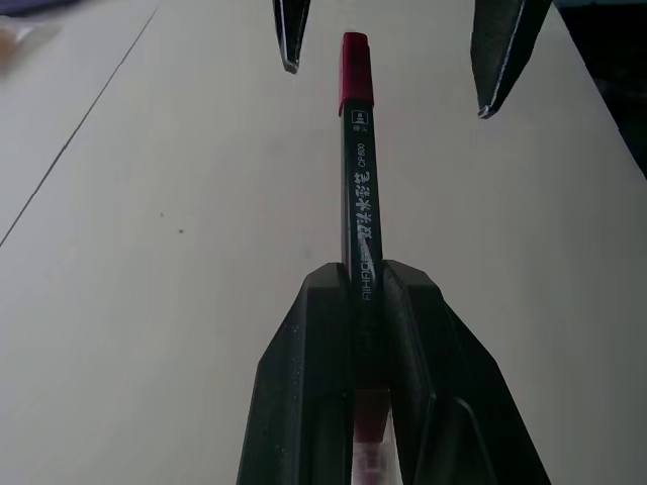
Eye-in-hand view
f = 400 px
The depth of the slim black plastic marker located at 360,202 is 10.0cm.
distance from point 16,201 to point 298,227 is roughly 18.1cm
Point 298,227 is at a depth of 21.1cm.
